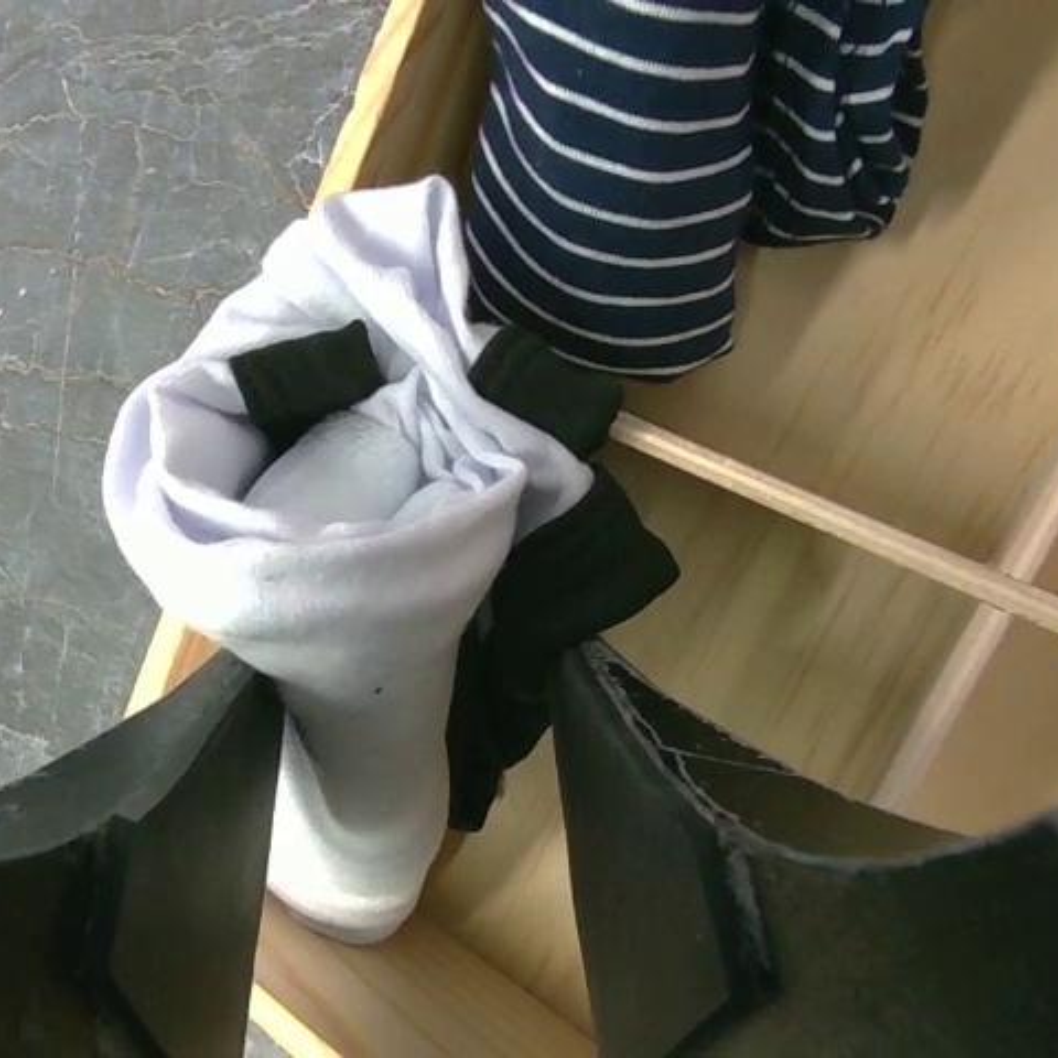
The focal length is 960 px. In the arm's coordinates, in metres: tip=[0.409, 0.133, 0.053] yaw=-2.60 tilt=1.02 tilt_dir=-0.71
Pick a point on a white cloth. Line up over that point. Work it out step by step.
White cloth: at (331, 589)
Going straight down, the gripper lands at: (514, 627)
Offset right in the picture ≈ 0.011 m (measured parallel to the ground, though from here the point appears left of the landing spot)
Offset up in the picture ≈ 0.009 m
Picture right, in the arm's axes = (cos(yaw), sin(yaw)) = (cos(-2.60), sin(-2.60)) = (-0.857, -0.516)
Picture up, in the arm's axes = (-sin(yaw), cos(yaw)) = (0.516, -0.857)
Move = offset right × picture right + offset up × picture up = 0.011 × (-0.857, -0.516) + 0.009 × (0.516, -0.857) = (-0.005, -0.013) m
New position = tip + move = (0.409, 0.133) + (-0.005, -0.013) = (0.404, 0.120) m
Distance to move = √((-0.005)² + (-0.013)²) = 0.014 m
Lined up to begin with (within 0.02 m)? 0.014 < 0.02, so yes
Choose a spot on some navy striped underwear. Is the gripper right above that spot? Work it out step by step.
Navy striped underwear: at (702, 122)
Going straight down, the gripper lands at: (514, 627)
Offset right in the picture ≈ 0.046 m
Offset up in the picture ≈ 0.070 m
Picture right, in the arm's axes = (cos(yaw), sin(yaw)) = (cos(-2.60), sin(-2.60)) = (-0.857, -0.516)
Picture up, in the arm's axes = (-sin(yaw), cos(yaw)) = (0.516, -0.857)
Move = offset right × picture right + offset up × picture up = 0.046 × (-0.857, -0.516) + 0.070 × (0.516, -0.857) = (-0.003, -0.084) m
New position = tip + move = (0.409, 0.133) + (-0.003, -0.084) = (0.406, 0.049) m
Distance to move = √((-0.003)² + (-0.084)²) = 0.084 m
Lined up (within 0.02 m)? 0.084 ≥ 0.02, so no
